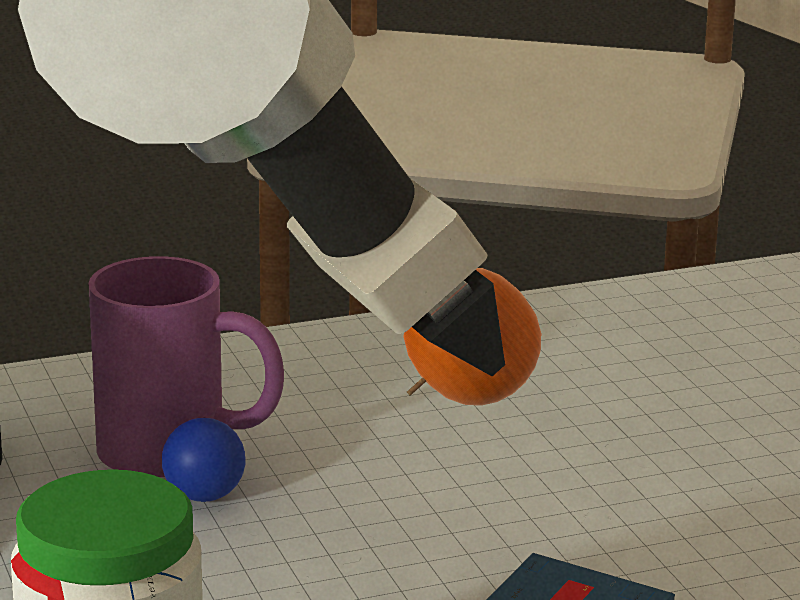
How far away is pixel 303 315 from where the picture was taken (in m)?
2.805

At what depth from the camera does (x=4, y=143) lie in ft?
11.065

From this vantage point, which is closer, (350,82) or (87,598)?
(87,598)

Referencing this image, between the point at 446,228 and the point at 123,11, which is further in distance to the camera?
the point at 446,228

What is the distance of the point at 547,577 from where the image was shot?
1.009 metres

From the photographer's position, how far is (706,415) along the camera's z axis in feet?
4.019

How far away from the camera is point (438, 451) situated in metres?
1.181

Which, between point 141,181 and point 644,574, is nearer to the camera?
point 644,574

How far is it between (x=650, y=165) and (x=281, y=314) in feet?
1.233

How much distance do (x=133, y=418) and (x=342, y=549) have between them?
0.136 m

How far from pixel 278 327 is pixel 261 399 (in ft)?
0.589

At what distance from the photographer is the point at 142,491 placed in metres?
0.865

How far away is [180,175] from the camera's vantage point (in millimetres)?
3258

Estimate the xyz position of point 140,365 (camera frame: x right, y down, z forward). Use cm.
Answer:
(-13.3, 3.4, 112.4)

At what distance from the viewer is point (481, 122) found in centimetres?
210.7

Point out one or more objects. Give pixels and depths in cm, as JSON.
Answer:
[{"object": "jar", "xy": [106, 540], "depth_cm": 83.0}]

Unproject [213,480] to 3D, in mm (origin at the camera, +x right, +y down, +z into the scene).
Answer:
(-94, 91, 1105)

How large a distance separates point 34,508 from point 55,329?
1.925 m
